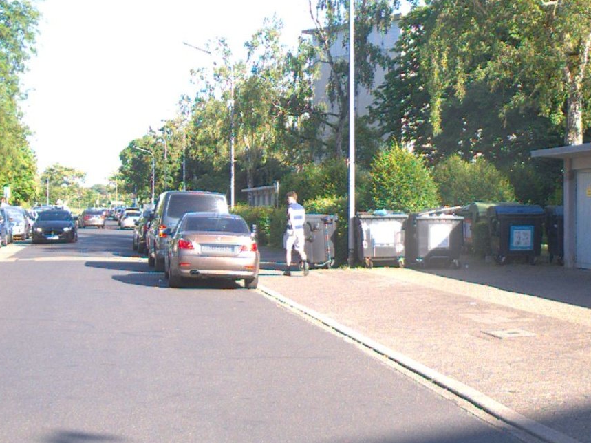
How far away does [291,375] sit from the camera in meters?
10.8

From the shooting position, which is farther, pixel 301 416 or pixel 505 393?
pixel 505 393

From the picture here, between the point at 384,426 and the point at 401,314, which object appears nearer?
the point at 384,426

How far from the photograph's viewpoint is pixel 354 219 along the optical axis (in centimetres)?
2739

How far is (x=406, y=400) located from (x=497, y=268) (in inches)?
715

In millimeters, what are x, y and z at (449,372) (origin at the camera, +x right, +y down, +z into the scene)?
(1535, 1433, 11055)

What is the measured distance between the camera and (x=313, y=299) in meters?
19.6

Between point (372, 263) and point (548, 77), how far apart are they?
982 cm

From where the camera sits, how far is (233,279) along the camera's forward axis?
2261cm

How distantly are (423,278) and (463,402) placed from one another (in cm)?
1437

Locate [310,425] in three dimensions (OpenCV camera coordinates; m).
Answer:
(0.11, 1.44, 8.26)

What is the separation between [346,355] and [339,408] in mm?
3444

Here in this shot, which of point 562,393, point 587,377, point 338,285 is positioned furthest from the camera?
point 338,285

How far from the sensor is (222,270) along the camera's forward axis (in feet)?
71.0

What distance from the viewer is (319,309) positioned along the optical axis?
1797 centimetres

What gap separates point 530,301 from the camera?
18.1 m

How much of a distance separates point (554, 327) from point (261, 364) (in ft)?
15.6

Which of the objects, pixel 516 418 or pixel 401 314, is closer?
pixel 516 418

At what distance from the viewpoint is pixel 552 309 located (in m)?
16.6

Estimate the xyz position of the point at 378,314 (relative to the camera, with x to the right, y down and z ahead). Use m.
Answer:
(1.26, 1.34, 16.83)

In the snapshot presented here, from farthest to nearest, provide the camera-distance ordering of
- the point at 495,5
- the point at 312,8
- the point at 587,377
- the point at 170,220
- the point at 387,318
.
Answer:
the point at 312,8
the point at 495,5
the point at 170,220
the point at 387,318
the point at 587,377

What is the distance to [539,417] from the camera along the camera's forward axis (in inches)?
345

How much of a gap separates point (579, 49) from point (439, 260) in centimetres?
895
